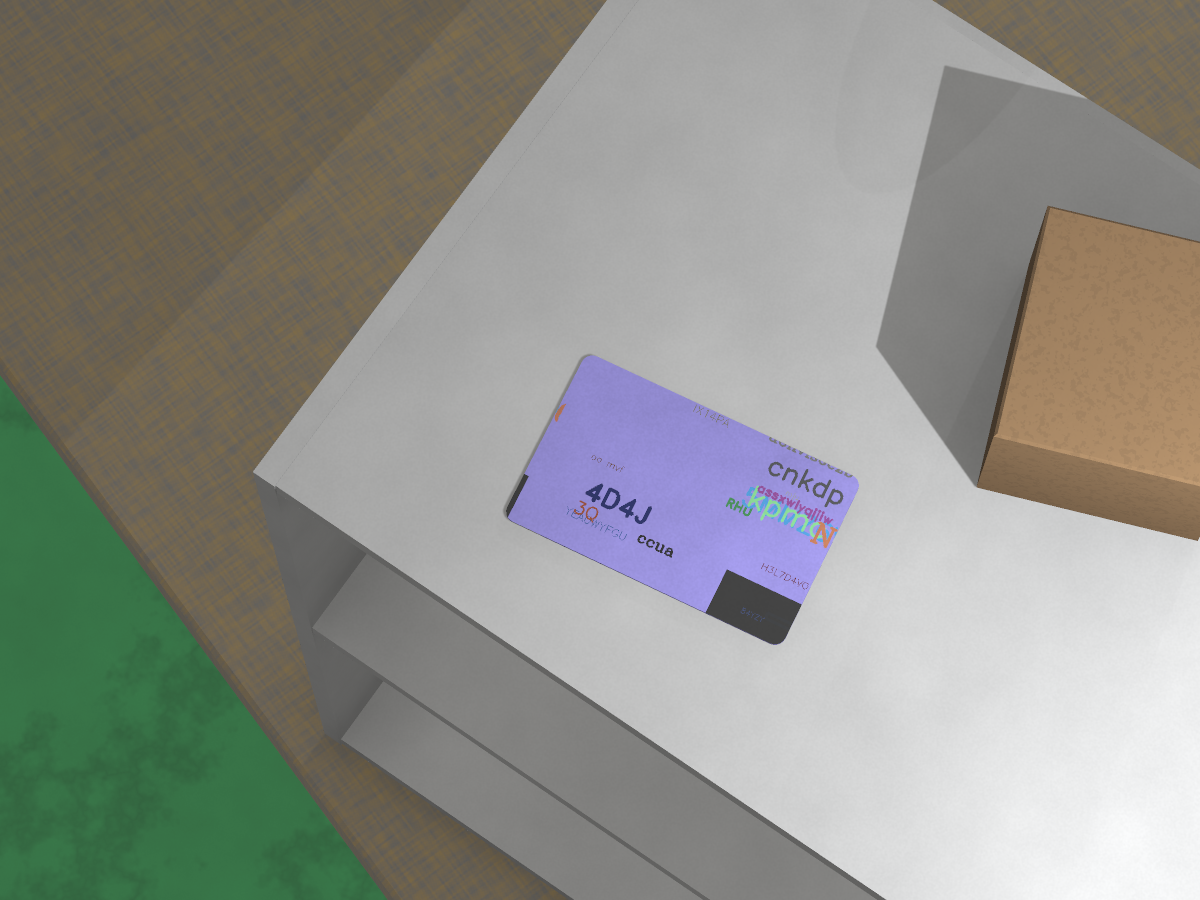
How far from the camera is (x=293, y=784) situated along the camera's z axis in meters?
2.225

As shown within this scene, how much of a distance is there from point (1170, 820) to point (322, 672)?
0.344 metres

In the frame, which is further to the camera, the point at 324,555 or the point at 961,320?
the point at 324,555

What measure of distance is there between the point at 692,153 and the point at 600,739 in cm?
21.2

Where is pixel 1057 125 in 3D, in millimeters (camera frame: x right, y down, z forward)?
(132, -94, 1153)

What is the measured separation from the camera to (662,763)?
1263 millimetres

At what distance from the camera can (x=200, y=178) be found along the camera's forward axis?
59.01 inches

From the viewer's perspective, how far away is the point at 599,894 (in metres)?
1.414

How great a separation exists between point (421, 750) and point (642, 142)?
0.348 m

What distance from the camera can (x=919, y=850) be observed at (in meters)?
1.092

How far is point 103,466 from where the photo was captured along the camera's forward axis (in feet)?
4.810

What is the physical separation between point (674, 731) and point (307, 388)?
0.408 m

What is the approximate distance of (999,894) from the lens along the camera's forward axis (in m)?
1.088

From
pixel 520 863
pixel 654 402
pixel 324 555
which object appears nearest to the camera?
pixel 654 402

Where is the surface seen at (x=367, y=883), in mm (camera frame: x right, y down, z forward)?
(-128, 239, 2209)

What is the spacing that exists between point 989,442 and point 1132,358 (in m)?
0.047

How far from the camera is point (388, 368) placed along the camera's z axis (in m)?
1.131

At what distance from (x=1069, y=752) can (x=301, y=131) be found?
1.683 feet

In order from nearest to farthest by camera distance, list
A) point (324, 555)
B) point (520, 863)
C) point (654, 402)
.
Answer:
point (654, 402) < point (324, 555) < point (520, 863)

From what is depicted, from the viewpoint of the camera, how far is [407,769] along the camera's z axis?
1.426m

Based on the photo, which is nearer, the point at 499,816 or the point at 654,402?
the point at 654,402

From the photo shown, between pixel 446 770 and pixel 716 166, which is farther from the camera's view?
pixel 446 770

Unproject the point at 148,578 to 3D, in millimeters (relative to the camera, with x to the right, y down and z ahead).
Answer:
(-255, 73, 2259)
